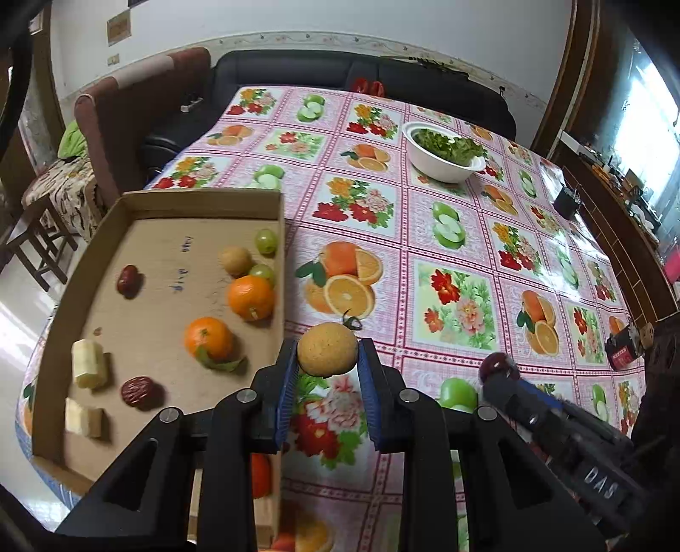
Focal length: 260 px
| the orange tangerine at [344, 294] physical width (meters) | 0.046 |
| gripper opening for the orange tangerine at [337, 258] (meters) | 0.036 |
